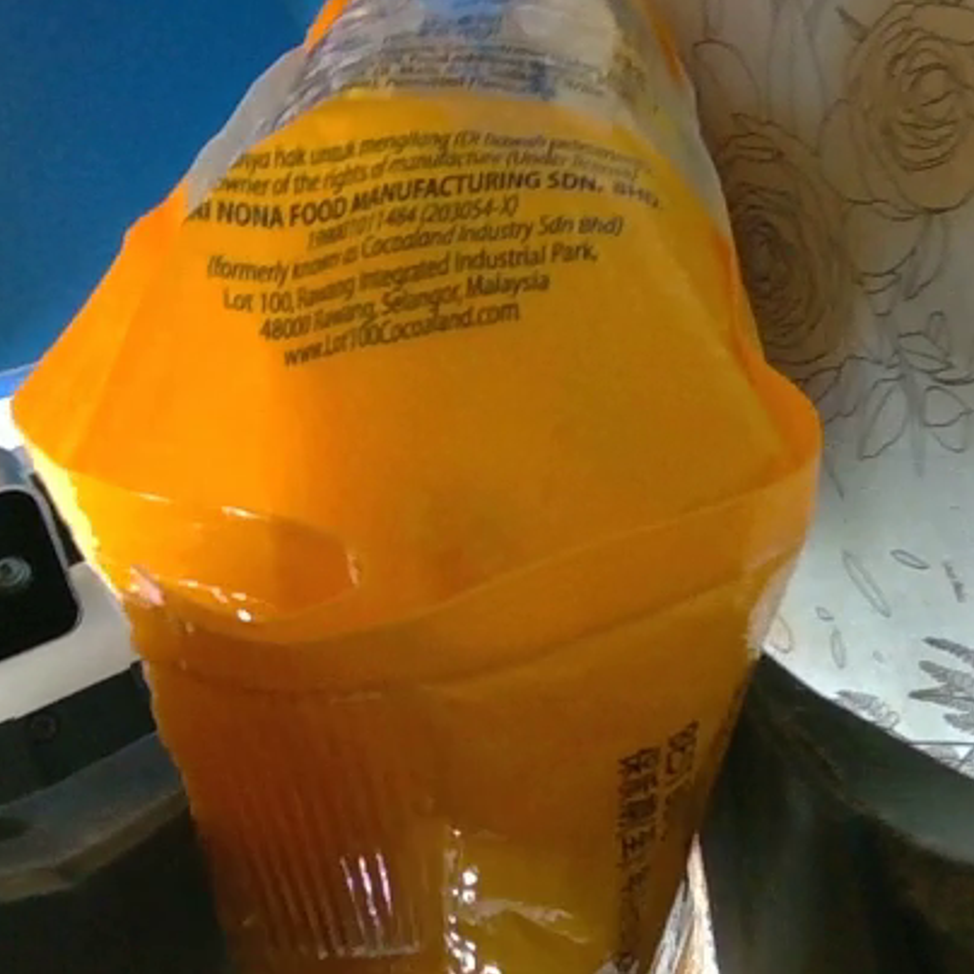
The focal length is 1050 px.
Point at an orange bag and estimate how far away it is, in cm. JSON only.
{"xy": [427, 439], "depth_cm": 7.9}
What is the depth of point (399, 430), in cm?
7.9
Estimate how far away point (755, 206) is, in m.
0.17
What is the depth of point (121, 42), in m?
0.30
